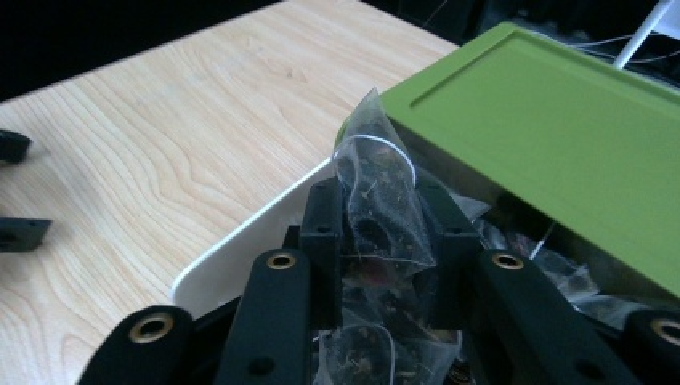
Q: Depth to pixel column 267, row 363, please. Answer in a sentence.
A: Seen from the camera, pixel column 267, row 363 lies at a depth of 1.9 inches.
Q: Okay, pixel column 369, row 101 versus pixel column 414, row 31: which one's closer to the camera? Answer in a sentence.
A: The nearer to the camera, of pixel column 369, row 101 and pixel column 414, row 31, is pixel column 369, row 101.
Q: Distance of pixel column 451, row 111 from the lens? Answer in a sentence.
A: Measured from the camera, pixel column 451, row 111 is 5.9 inches away.
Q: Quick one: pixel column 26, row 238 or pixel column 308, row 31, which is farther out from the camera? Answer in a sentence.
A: Of pixel column 308, row 31 and pixel column 26, row 238, the one sitting further away is pixel column 308, row 31.
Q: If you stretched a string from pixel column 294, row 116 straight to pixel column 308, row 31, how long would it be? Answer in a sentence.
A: Going straight from pixel column 294, row 116 to pixel column 308, row 31 covers 6.7 inches.
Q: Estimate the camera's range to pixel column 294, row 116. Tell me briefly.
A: The camera depth at pixel column 294, row 116 is 13.2 inches.
